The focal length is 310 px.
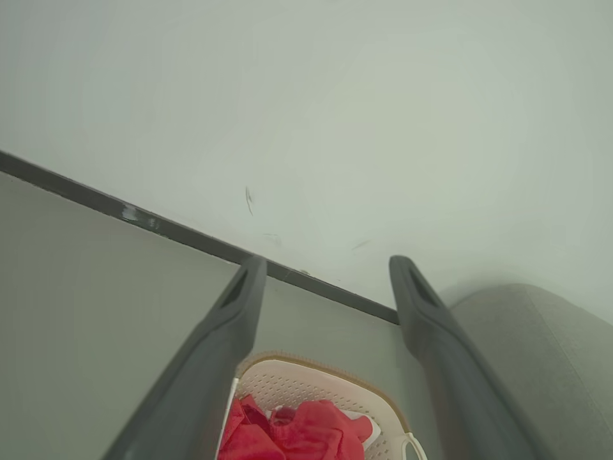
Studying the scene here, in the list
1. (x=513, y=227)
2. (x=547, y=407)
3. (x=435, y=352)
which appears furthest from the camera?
(x=513, y=227)

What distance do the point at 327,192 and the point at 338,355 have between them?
1.152 feet

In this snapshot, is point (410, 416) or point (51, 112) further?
point (410, 416)

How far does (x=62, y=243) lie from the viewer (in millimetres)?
552

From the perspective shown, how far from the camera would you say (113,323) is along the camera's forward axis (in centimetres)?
50.7

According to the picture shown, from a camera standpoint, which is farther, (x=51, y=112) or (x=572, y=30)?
(x=51, y=112)

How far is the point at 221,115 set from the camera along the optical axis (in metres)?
0.513

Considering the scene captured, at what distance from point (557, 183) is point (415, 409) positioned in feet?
1.806

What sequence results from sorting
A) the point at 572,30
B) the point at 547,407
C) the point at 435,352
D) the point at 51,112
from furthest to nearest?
the point at 51,112
the point at 547,407
the point at 572,30
the point at 435,352

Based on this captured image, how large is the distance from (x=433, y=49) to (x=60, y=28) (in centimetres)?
53.1

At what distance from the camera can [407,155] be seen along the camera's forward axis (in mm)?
532

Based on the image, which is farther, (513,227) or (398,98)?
(513,227)

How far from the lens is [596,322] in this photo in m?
0.604

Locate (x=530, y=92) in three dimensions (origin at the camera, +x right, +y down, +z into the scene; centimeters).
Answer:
(34.9, -21.5, 44.7)

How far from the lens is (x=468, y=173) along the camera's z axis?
54.2cm

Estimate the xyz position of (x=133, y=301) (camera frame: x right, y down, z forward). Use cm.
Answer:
(-28.6, 11.9, 54.5)

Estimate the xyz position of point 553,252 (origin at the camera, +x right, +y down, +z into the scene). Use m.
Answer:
(0.544, 0.051, 0.642)

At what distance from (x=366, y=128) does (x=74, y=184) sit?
0.546 m

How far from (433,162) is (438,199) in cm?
8.2

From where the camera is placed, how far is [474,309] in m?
0.659

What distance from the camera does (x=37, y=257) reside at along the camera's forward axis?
0.515m

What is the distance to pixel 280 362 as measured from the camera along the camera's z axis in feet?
1.433

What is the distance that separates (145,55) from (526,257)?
0.814m
